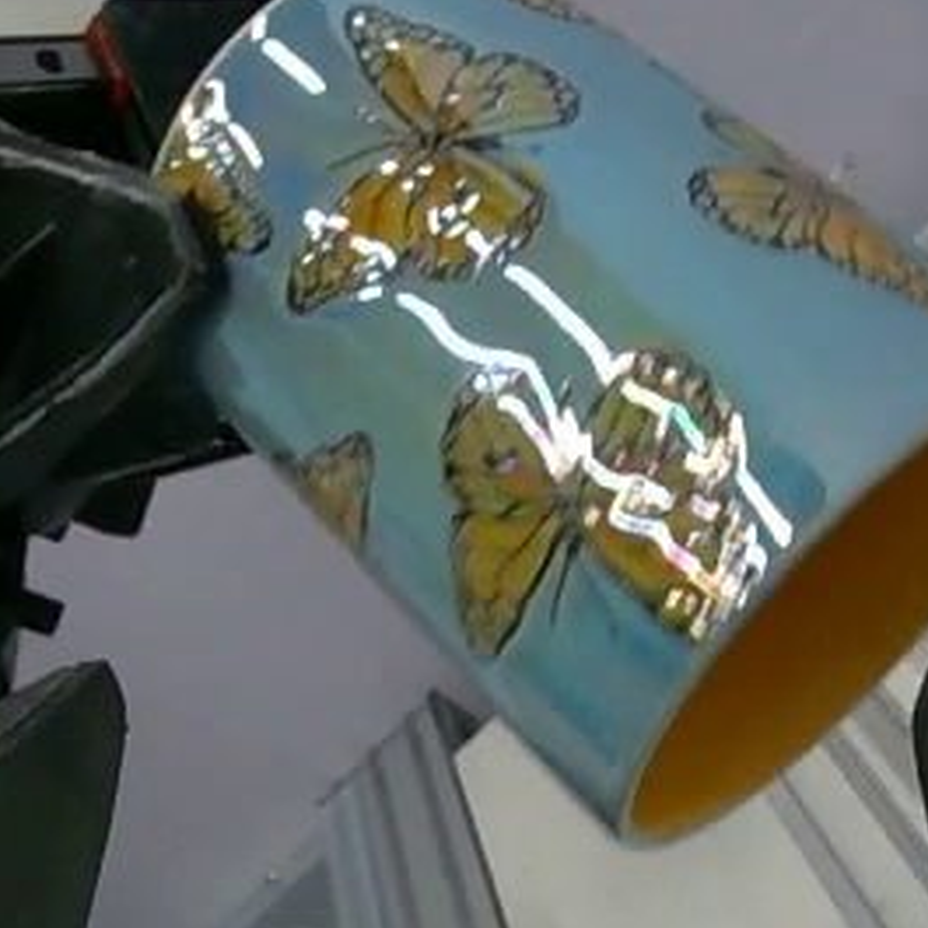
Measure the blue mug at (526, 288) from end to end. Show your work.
Actual size ≈ 12.5 cm
Endpoints: (258, 19), (894, 656)
Size in pixels = √((894 − 258)² + (656 − 19)²) = 900 px
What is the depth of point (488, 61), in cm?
18.0
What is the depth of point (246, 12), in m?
0.303
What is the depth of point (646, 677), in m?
0.155
